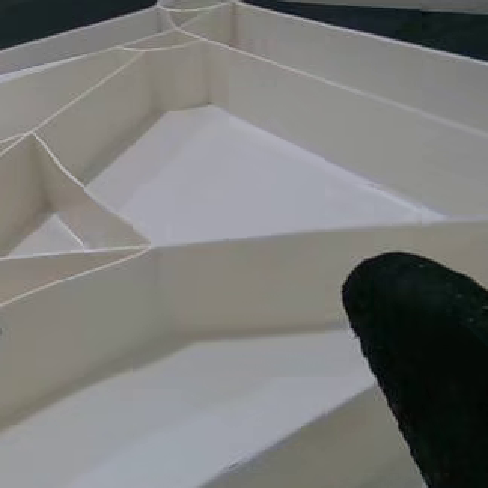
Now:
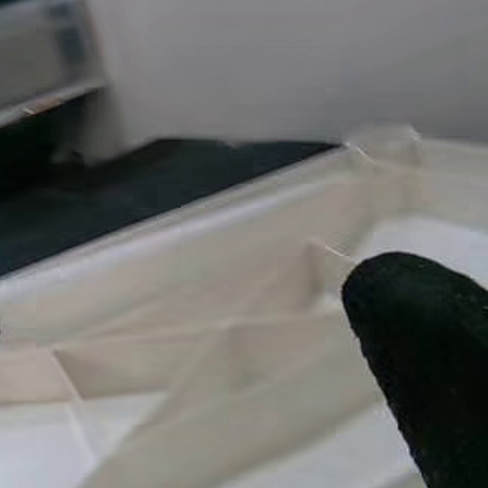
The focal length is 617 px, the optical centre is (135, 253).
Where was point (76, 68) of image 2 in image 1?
out of view
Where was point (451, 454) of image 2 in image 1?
on the gripper
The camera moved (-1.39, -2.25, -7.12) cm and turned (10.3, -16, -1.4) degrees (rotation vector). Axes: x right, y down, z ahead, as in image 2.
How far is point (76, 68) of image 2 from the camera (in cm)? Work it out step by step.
In image 1: out of view, so can't triangulate
Estimated depth ~ 94.1 cm
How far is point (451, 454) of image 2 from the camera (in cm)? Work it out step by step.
In image 1: it moves with the camera, so can't triangulate
Estimated depth ~ 7.7 cm
